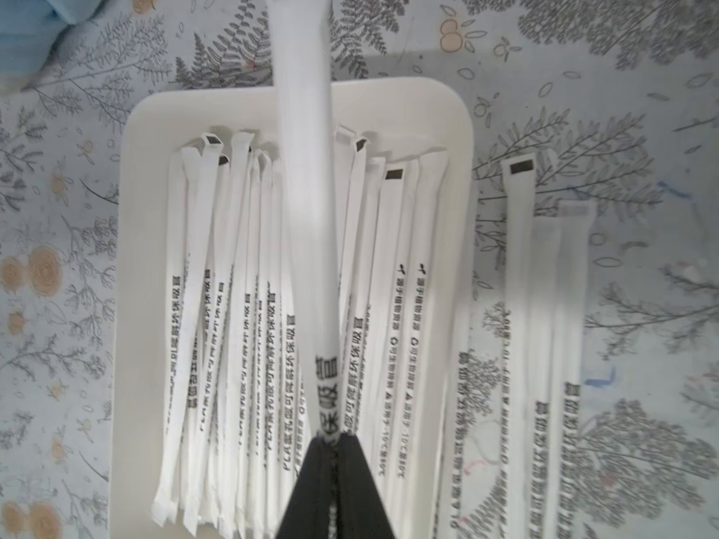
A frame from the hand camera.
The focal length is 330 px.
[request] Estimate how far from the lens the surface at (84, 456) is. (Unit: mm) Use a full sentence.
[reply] The picture puts the surface at (84, 456) at a depth of 244 mm.
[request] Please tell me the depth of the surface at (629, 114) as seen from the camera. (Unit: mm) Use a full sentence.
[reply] Relative to the camera, the surface at (629, 114) sits at a depth of 162 mm.
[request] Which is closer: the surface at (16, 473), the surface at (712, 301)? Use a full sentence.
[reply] Measured from the camera, the closer of the surface at (16, 473) and the surface at (712, 301) is the surface at (712, 301).
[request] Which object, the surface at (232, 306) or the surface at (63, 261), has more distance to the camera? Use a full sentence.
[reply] For the surface at (232, 306) versus the surface at (63, 261), the deeper object is the surface at (63, 261).
